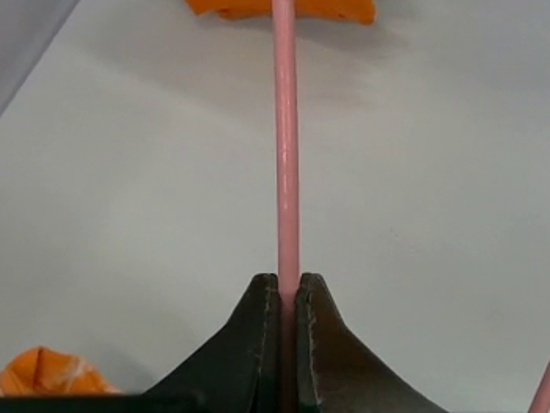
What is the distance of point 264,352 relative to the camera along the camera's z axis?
0.317 ft

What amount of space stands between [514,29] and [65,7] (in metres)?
0.520

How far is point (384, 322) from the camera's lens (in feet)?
1.495

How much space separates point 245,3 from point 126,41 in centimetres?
18.0

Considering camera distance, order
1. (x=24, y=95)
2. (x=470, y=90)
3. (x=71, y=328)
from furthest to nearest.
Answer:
(x=24, y=95) > (x=71, y=328) > (x=470, y=90)

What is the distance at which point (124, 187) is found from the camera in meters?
0.601

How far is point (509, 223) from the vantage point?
0.446 meters

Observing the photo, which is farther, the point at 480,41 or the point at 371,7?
the point at 480,41

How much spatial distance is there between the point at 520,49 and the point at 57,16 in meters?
0.534

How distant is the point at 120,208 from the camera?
1.950ft

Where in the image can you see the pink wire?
(280, 71)

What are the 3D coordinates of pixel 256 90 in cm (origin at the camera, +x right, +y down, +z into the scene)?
(-1.7, -11.0, 58.2)

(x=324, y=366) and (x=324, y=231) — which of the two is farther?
(x=324, y=231)

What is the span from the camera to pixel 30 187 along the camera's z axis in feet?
2.140

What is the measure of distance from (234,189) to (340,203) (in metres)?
0.101

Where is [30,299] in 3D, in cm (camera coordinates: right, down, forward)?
(-23.7, 9.0, 59.6)

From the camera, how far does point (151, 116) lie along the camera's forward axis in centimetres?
62.3

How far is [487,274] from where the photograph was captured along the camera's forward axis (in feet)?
1.440
